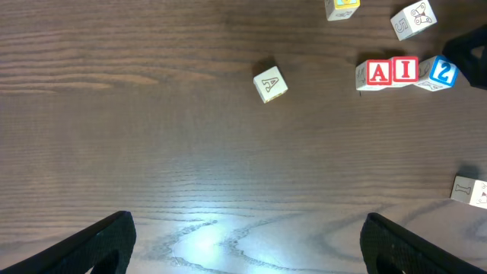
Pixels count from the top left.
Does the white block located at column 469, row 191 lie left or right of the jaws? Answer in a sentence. To grasp the white block located at column 469, row 191, the jaws have to slide right.
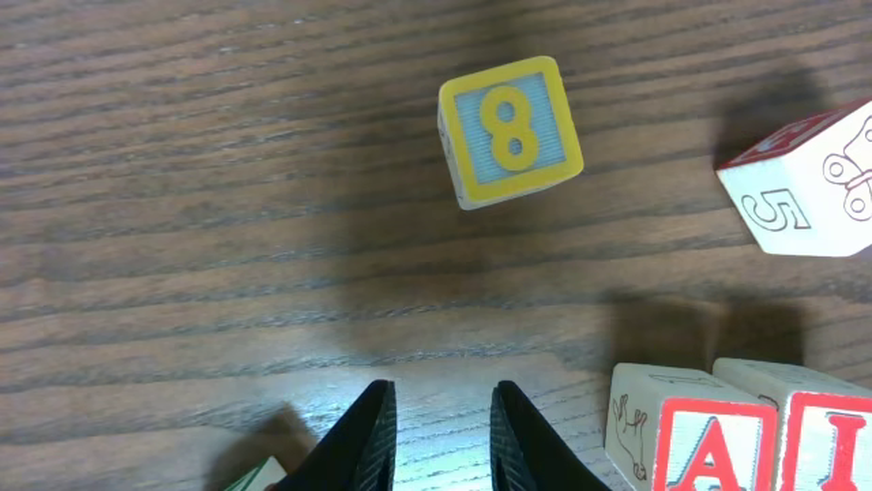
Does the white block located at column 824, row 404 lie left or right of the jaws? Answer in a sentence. To grasp the white block located at column 824, row 404, the jaws have to slide right.
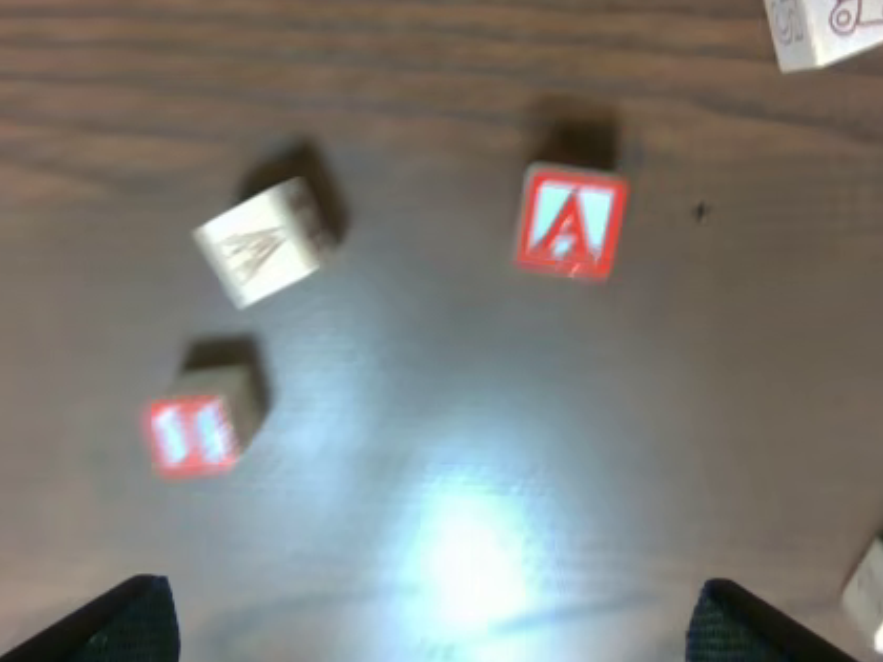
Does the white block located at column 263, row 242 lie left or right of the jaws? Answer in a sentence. To grasp the white block located at column 263, row 242, the jaws have to slide left.
